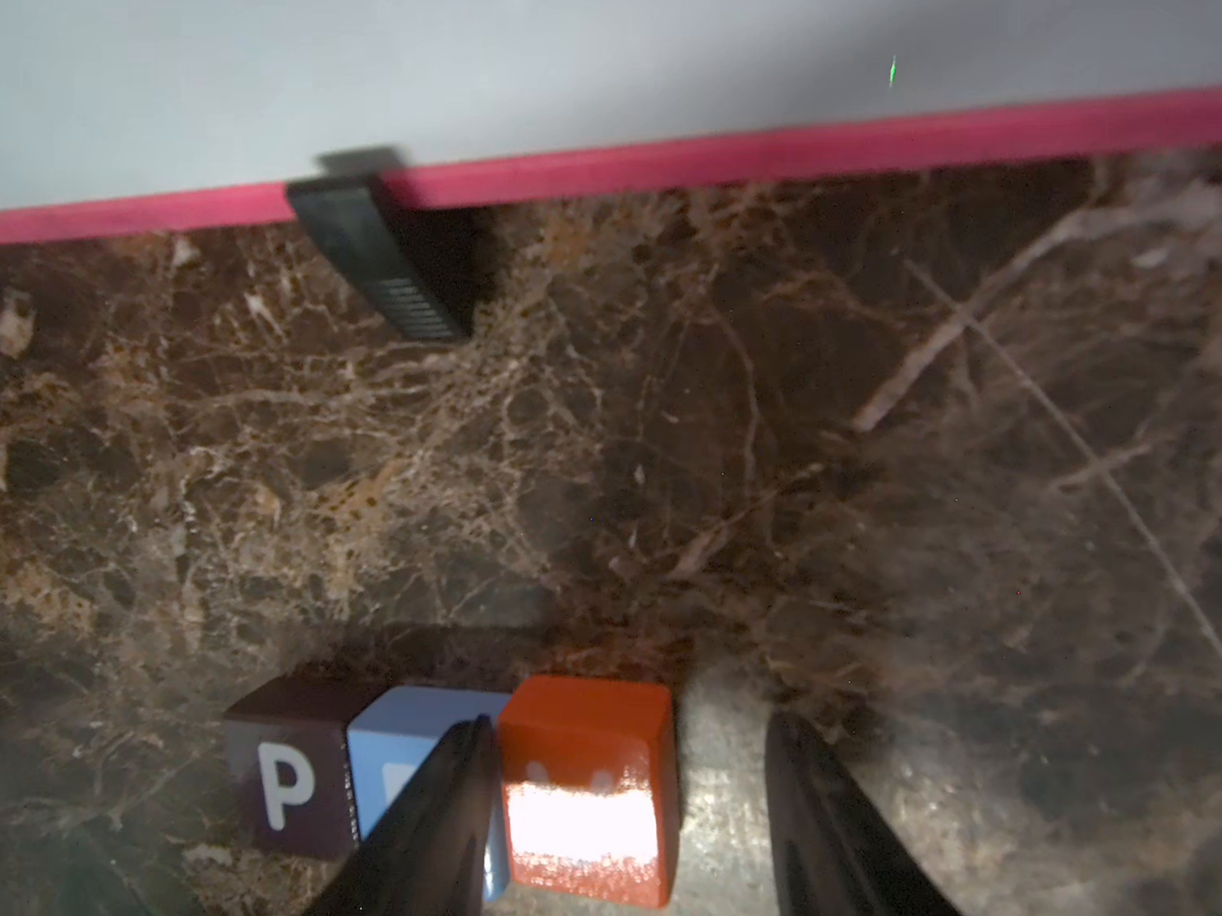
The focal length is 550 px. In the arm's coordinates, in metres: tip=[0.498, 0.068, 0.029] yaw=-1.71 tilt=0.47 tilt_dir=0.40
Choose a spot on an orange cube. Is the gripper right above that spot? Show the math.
Orange cube: at (589, 783)
Spot straight below the gripper: (624, 751)
Gap right in the image ≈ -0.005 m
Gap up in the image ≈ -0.005 m
Image right, in the arm's axes = (cos(yaw), sin(yaw)) = (cos(-1.71), sin(-1.71)) = (-0.139, -0.990)
Image up, in the arm's axes = (-sin(yaw), cos(yaw)) = (0.990, -0.139)
Move = gap right × image right + gap up × image up = -0.005 × (-0.139, -0.990) + (-0.005) × (0.990, -0.139) = (-0.004, 0.006) m
Goal = tip + move = (0.498, 0.068) + (-0.004, 0.006) = (0.494, 0.074) m
Distance to move = √((-0.004)² + 0.006²) = 0.007 m
Lined up (within 0.02 m)? 0.007 < 0.02, so yes
